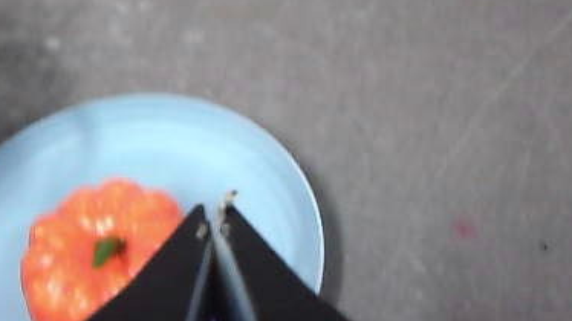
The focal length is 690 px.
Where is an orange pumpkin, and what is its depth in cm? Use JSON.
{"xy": [95, 243], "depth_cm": 29.7}
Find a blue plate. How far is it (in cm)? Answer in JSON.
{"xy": [187, 145], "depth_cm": 39.5}
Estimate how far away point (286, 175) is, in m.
0.362
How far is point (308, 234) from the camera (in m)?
0.340
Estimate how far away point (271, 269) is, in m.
0.100
